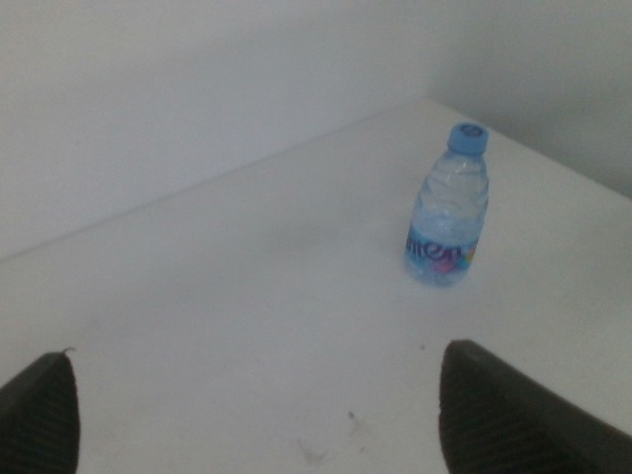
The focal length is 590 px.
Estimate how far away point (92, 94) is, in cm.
59.9
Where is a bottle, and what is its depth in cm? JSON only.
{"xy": [452, 203], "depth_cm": 52.9}
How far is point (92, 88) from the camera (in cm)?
59.5
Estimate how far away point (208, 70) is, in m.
0.659
